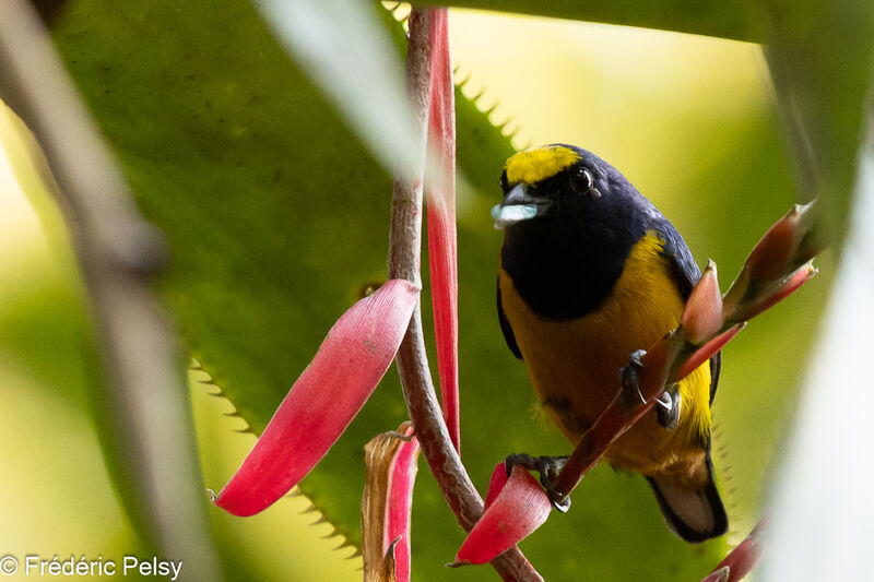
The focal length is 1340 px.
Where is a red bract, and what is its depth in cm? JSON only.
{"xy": [441, 214], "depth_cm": 28.1}
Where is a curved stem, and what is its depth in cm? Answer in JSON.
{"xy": [415, 341], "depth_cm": 26.4}
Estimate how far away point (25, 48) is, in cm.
23.1
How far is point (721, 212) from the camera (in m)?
0.409
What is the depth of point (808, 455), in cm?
15.8
